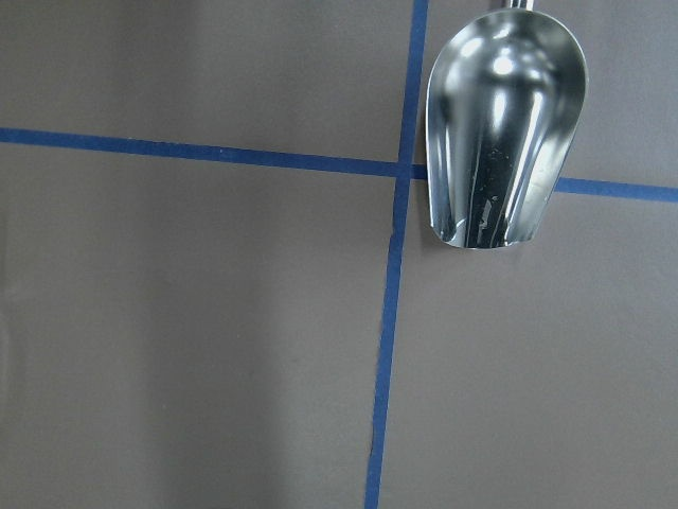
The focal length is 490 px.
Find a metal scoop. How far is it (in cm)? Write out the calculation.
Position in the image: (506, 84)
Endpoints: (427, 104), (569, 146)
Span in the image = √((569 − 427)² + (146 − 104)²) = 148 px
True span ≈ 9.4 cm
Distance from the camera = focal length × true span ÷ span in the image = 490 × 9.4 ÷ 148 = 31.1 cm
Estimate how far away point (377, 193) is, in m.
0.339
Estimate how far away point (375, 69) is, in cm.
33.4
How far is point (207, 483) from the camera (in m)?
0.348
